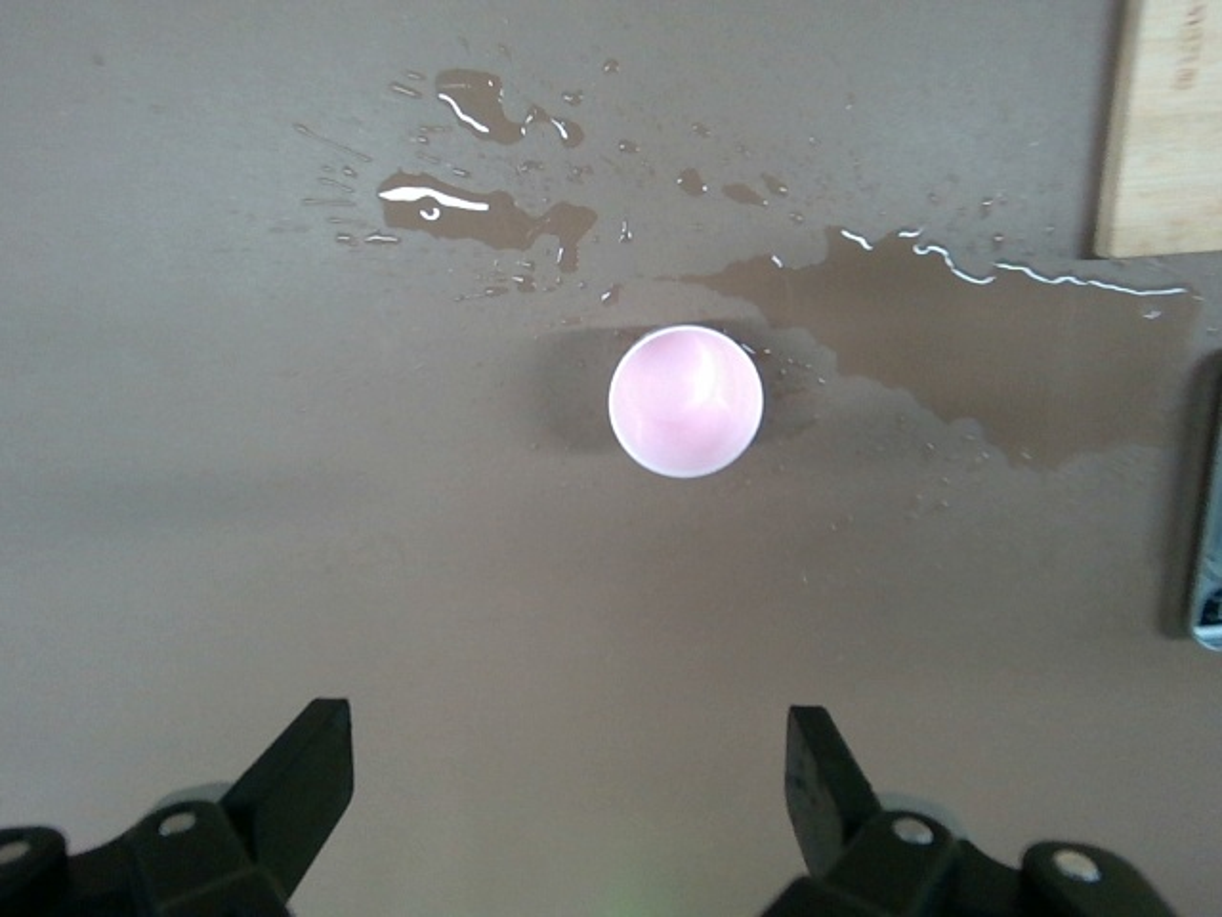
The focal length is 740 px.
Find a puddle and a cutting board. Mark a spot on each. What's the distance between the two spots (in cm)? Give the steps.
Puddle: at (1062, 363), depth ≈ 45.2 cm
Cutting board: at (1159, 201), depth ≈ 41.2 cm
Gap in the image plane ≈ 9.1 cm
Depth gap = 45.2 − 41.2 = 4.0 cm
Straight-line distance = √(gap in the image plane² + depth gap²) = √(9.1² + 4.0²) = 9.9 cm
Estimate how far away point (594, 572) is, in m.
0.490
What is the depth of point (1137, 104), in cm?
39.8
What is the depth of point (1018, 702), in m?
0.530
